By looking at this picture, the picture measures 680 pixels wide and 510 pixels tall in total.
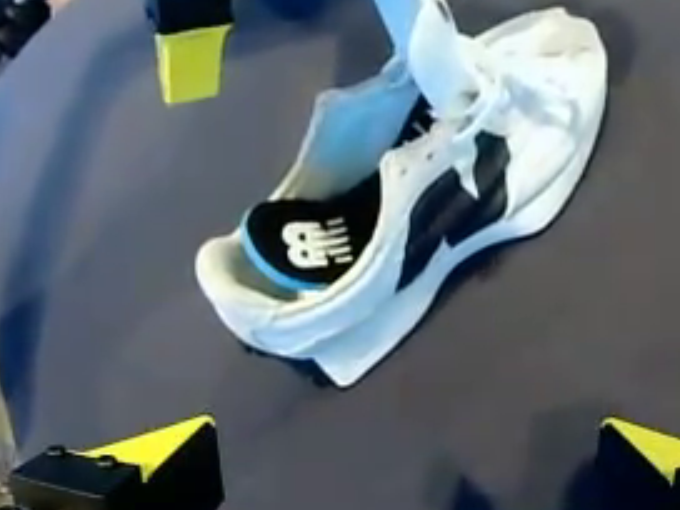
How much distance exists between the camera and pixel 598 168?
0.304m

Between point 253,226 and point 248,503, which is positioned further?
point 248,503

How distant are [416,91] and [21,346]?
1.575 feet

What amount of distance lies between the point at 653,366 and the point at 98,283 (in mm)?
454

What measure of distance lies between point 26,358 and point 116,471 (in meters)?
0.509

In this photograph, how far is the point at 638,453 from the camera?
0.085 meters

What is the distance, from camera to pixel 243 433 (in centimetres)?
34.6

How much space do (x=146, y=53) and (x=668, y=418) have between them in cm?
62.4

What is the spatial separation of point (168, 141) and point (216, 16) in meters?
0.338

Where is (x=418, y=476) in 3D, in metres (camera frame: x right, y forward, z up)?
(0.043, 0.288, -0.131)

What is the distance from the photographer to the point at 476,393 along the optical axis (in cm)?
29.1

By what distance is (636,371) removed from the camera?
10.06 inches

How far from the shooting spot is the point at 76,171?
54.3 centimetres

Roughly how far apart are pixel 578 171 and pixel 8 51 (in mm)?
3973

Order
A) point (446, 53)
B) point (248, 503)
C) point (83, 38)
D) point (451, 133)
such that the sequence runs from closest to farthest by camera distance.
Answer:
point (446, 53) < point (451, 133) < point (248, 503) < point (83, 38)

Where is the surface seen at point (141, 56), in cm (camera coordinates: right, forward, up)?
(-24.6, 57.1, 23.4)

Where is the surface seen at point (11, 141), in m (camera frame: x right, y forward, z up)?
(-0.498, 0.664, 0.161)

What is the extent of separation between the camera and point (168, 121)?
495 mm

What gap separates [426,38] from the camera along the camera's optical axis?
0.639 ft

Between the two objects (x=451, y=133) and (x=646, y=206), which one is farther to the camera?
(x=646, y=206)

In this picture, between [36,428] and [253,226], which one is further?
[36,428]

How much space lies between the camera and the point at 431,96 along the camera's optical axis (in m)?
0.221

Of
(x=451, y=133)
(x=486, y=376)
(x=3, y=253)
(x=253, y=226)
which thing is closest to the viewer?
(x=451, y=133)
